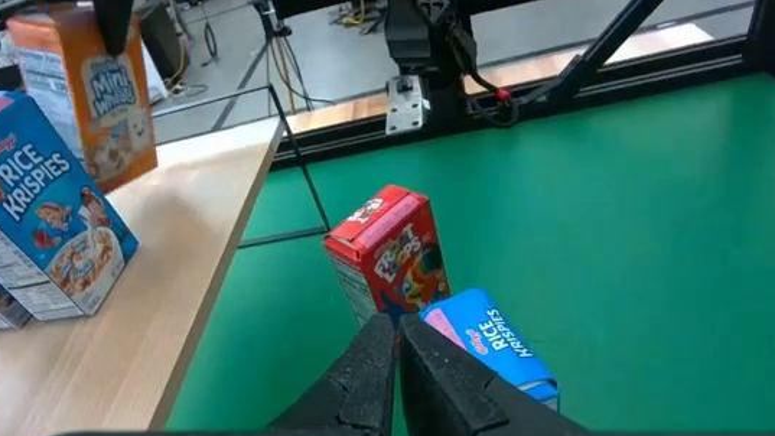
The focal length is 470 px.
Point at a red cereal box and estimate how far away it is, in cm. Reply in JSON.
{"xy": [383, 243], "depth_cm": 31.9}
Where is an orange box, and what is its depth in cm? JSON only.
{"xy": [84, 84], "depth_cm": 32.5}
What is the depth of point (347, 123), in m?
0.693
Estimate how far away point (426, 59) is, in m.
0.552
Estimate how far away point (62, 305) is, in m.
0.289
